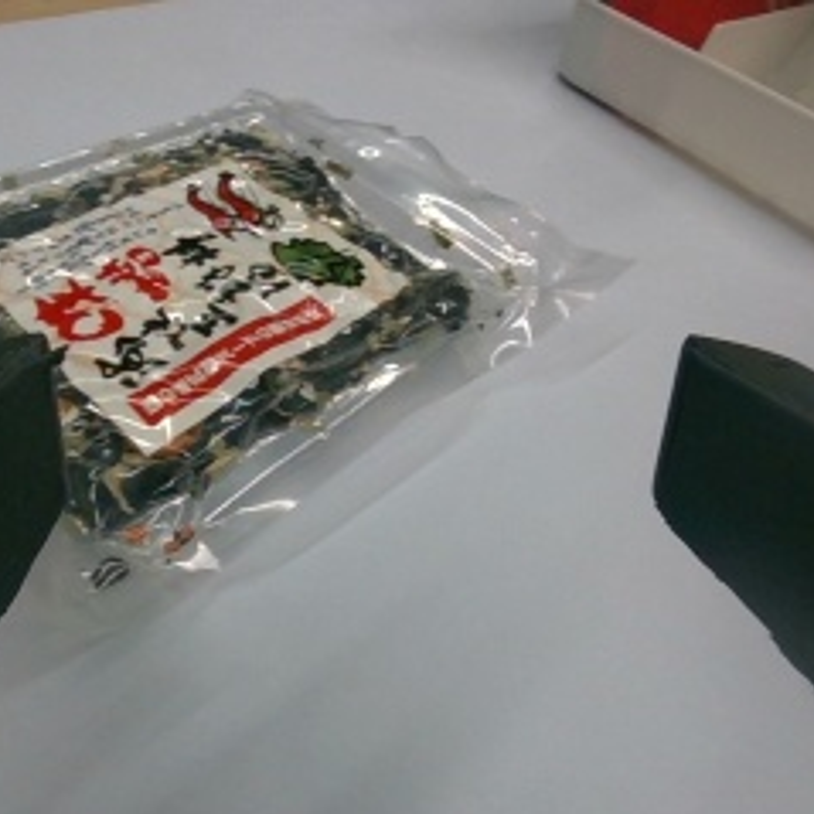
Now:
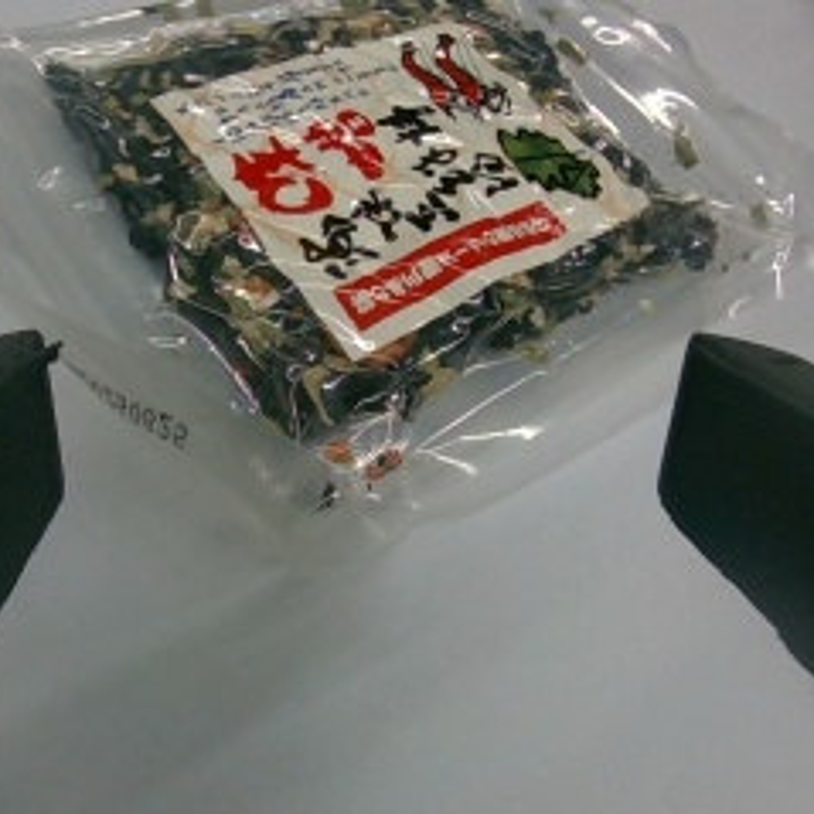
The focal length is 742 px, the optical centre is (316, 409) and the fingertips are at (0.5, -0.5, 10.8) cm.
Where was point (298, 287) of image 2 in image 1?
[95, 401]
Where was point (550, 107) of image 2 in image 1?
[320, 217]
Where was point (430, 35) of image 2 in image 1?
[212, 175]
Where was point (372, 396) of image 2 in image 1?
[167, 483]
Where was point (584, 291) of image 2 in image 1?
[354, 363]
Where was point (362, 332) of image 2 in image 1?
[154, 429]
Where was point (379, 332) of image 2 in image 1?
[169, 427]
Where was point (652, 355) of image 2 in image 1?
[420, 408]
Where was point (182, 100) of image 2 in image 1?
out of view
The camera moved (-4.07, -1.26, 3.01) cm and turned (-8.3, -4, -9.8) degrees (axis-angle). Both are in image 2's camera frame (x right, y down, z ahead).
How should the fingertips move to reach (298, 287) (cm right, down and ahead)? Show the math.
In image 1: (95, 401)
Lens distortion: small
Corrected for the turn = (95, 401) rotated by (8.3, 4, 9.8) degrees = (161, 261)
Shift in x = 161 - 298 = -137 px
Pixels from centre = 161 - 316 = -155 px
Depth = (focal length × move right - pixels from centre × move ahead) / shift = (742 × (-4.07) - (-155) × 3.01) / (-137) = (-3019.94 - (-466.55)) / (-137) = -2553.39 / (-137) = 18.6 cm
Right of the camera = (x - centre x) × depth / focal length = (298 - 316) × 18.6 / 742 = -0.5 cm
Down from the camera = (y - centre y) × depth / focal length = (287 - 409) × 18.6 / 742 = -3.1 cm
Offset = (right, down, depth) - fingertips = (-0.5, -3.1, 18.6) - (0.5, -0.5, 10.8) = (-1.0, -2.6, 7.8) cm
Would the fingertips close on that exact spot? no
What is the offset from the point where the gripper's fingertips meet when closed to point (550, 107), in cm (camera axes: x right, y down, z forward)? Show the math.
In image 1: (320, 217)
Lens distortion: small
Corrected for the turn = (320, 217) rotated by (8.3, 4, 9.8) degrees = (417, 105)
Shift in x = 417 - 550 = -133 px
Pixels from centre = 417 - 316 = 101 px
Depth = (focal length × move right - pixels from centre × move ahead) / shift = (742 × (-4.07) - 101 × 3.01) / (-133) = (-3019.94 - 304.01) / (-133) = -3323.95 / (-133) = 25.0 cm
Right of the camera = (x - centre x) × depth / focal length = (550 - 316) × 25.0 / 742 = 7.9 cm
Down from the camera = (y - centre y) × depth / focal length = (107 - 409) × 25.0 / 742 = -10.2 cm
Offset = (right, down, depth) - fingertips = (7.9, -10.2, 25.0) - (0.5, -0.5, 10.8) = (7.4, -9.7, 14.2) cm
Would the fingertips close on that exact spot? no
